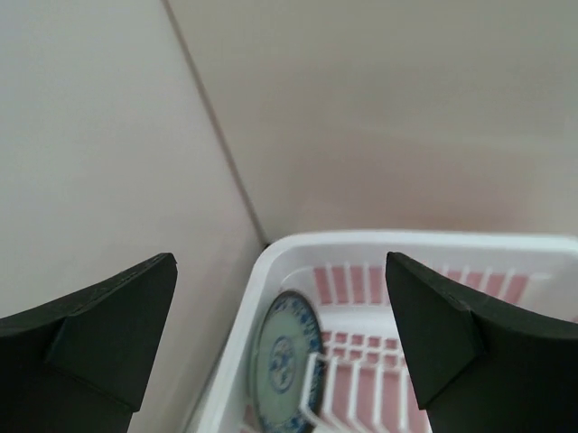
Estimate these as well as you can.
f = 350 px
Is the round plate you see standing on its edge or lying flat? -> standing on its edge
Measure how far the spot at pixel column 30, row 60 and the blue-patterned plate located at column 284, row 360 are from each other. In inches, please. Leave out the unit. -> 12.8
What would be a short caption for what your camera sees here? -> Gripper above a plate in a white dish rack
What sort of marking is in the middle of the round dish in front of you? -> a round blue design
